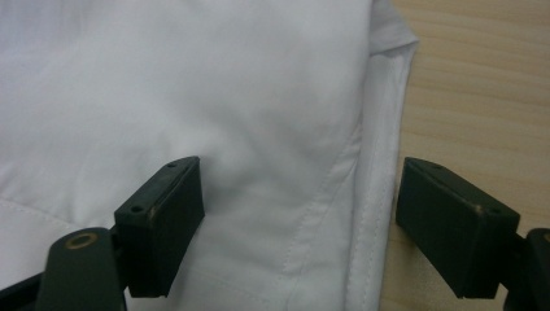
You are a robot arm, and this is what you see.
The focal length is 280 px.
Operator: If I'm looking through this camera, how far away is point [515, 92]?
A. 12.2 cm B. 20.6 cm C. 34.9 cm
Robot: A
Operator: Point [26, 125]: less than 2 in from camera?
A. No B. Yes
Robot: A
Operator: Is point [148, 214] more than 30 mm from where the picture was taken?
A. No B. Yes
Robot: B
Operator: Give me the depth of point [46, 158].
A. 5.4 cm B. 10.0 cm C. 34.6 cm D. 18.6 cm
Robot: B
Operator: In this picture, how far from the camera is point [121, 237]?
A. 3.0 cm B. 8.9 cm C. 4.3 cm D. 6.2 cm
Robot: D
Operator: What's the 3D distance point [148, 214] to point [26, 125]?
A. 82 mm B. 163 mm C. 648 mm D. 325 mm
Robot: A
